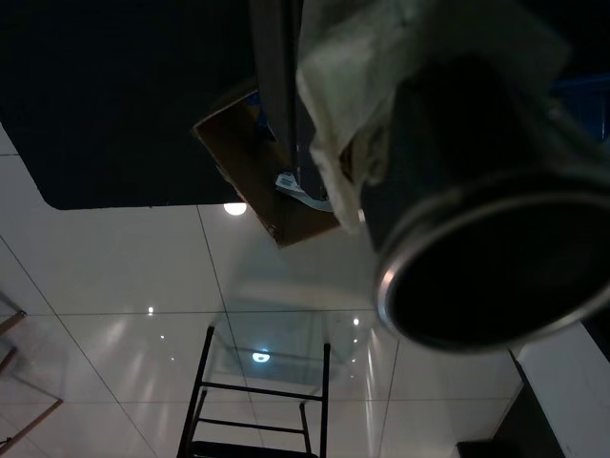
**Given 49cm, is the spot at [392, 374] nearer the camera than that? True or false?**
False.

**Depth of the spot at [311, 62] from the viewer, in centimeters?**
8.3cm.

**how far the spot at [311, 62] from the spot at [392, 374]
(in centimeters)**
120.0cm.

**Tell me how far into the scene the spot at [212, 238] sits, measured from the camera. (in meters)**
0.913m.

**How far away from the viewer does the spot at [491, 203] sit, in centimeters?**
8.4cm.

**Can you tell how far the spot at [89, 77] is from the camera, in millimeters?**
648mm.

